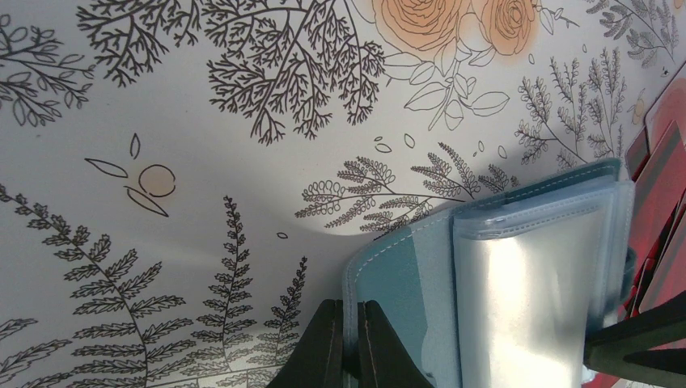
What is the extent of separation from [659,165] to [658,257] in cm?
6.9

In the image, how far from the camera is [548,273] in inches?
5.04

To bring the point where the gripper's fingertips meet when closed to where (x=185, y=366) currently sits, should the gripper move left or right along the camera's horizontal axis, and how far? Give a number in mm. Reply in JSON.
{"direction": "left", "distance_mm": 42}

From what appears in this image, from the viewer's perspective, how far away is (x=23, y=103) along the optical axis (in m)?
0.063

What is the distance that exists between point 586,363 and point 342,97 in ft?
0.495

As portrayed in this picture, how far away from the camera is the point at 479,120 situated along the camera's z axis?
0.124 meters

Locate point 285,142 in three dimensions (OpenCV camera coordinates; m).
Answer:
(-0.015, -0.013, 0.090)

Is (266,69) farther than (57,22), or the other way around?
(266,69)

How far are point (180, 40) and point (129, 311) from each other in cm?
6.1

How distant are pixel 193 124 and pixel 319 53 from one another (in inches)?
1.42

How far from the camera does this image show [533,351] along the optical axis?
0.448 feet

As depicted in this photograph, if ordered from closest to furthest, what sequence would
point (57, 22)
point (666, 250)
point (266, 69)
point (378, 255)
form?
point (57, 22) → point (266, 69) → point (378, 255) → point (666, 250)

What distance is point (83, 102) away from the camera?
0.067 meters

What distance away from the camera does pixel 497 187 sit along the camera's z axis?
0.451 ft

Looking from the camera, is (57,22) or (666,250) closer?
(57,22)

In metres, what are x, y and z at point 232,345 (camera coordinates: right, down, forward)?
(-0.030, 0.041, 0.093)

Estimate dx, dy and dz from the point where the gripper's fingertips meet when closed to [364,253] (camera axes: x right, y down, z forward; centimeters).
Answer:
(0.4, -1.6, 1.3)

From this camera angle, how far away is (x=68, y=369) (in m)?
0.075

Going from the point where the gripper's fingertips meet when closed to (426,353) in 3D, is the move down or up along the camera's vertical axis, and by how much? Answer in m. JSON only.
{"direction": "down", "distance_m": 0.025}

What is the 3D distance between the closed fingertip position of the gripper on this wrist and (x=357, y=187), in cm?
3.7

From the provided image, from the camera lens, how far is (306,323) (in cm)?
10.4

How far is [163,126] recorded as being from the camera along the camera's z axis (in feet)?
0.246

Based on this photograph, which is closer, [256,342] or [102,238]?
[102,238]

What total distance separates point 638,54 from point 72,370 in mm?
253

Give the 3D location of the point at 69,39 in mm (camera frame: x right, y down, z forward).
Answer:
(-51, -29, 64)

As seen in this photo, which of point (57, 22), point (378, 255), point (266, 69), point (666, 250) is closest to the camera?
point (57, 22)

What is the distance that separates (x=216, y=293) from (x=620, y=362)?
0.163 m
